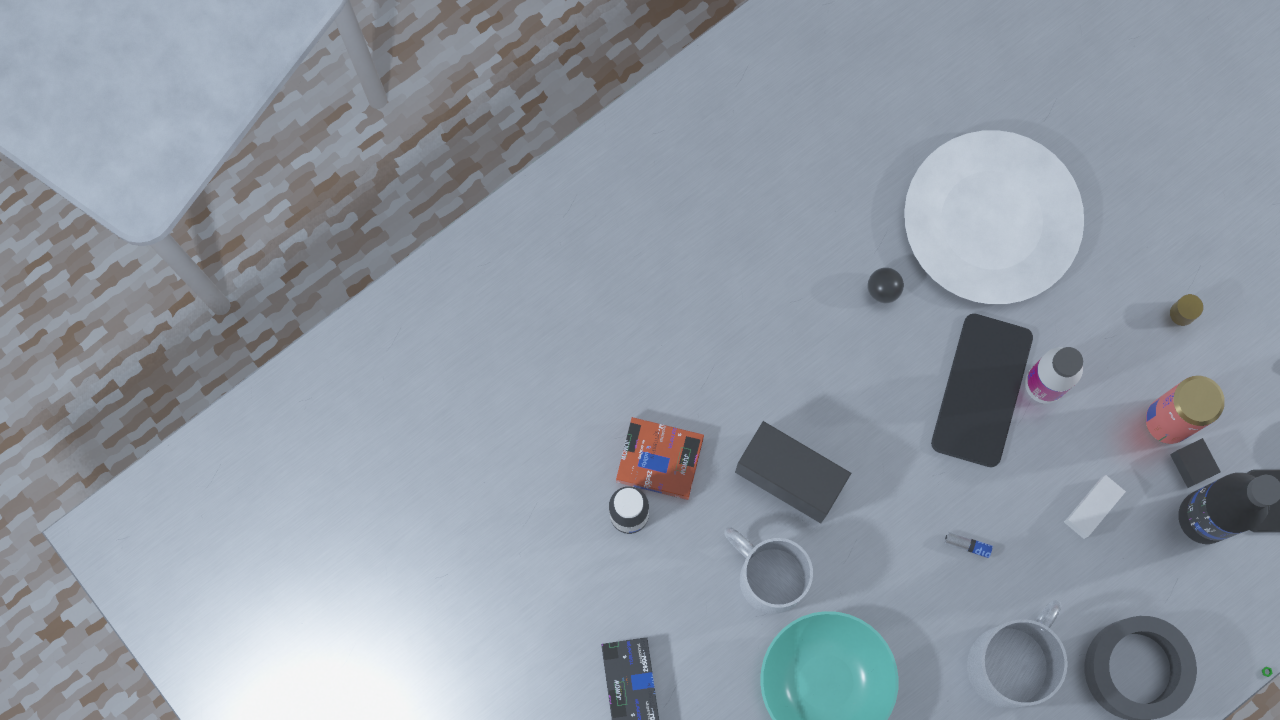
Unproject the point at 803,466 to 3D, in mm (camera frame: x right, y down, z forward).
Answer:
(173, 113, 2240)

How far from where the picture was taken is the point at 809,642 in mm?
2275

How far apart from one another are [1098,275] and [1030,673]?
448 mm

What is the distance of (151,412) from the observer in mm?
3032

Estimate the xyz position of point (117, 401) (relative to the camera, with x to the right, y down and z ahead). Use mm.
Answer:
(-748, 59, 3035)

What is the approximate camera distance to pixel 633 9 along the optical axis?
3.14 m

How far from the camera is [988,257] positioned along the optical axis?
236.1cm

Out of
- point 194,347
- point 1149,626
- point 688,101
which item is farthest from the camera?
point 194,347

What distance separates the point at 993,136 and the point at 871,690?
631 mm

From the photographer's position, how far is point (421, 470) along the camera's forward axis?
91.40 inches

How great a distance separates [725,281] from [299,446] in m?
0.50

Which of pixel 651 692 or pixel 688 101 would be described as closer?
pixel 651 692

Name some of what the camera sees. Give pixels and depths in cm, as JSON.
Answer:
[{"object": "mug", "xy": [772, 572], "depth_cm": 229.5}, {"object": "bottle", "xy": [1227, 507], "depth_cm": 215.1}]

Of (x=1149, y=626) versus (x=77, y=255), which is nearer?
(x=1149, y=626)

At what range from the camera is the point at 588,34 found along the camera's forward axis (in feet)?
10.29

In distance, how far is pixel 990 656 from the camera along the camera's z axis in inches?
89.68

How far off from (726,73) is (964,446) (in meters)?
0.50

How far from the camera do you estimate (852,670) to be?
2.27 metres
